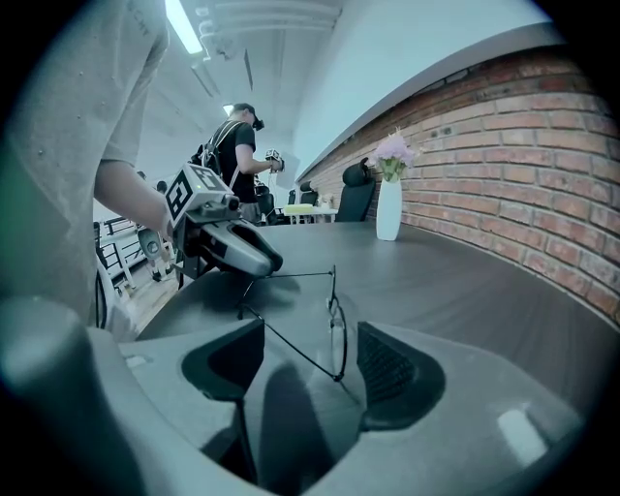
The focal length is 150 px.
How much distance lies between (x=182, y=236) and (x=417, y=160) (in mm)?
947

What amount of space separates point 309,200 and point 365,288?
269.1cm

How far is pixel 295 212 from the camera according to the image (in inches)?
58.40

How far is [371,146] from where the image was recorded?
94.3cm

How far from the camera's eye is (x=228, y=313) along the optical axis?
160mm

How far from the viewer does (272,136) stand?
12.382ft

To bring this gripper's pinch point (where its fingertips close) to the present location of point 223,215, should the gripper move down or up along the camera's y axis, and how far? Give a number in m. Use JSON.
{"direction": "up", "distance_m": 0.101}

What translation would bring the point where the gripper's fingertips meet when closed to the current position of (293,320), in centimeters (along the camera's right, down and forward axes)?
(-1.5, 3.2, 5.1)

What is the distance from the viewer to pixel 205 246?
170 millimetres

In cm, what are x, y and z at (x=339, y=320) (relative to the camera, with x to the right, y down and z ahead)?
(3.2, 8.5, 15.6)

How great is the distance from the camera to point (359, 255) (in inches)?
13.35

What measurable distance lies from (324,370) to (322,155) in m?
2.182

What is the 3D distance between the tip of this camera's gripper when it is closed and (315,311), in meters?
0.071

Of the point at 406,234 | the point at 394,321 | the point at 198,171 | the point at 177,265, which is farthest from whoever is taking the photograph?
the point at 406,234

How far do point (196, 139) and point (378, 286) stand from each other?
5.934 m

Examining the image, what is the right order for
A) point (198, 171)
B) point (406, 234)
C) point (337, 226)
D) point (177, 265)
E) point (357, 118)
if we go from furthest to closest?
point (357, 118) → point (337, 226) → point (406, 234) → point (177, 265) → point (198, 171)

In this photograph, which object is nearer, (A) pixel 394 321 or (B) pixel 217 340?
(B) pixel 217 340

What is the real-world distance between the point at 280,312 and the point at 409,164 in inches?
18.28

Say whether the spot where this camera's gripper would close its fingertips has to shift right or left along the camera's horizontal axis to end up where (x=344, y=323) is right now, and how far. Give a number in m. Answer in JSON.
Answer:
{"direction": "right", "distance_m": 0.043}

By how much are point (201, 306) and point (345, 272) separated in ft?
0.784

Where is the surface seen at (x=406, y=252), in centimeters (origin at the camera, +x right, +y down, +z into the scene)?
(25.0, 1.4, 34.7)

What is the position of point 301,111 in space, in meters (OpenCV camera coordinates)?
(-0.213, -2.821, 2.391)

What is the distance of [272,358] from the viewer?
0.111 metres

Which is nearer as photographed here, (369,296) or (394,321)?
(394,321)

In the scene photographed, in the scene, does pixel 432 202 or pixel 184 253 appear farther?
pixel 432 202

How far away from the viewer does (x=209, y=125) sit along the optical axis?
3.114m

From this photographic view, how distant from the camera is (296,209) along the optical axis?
1519 mm
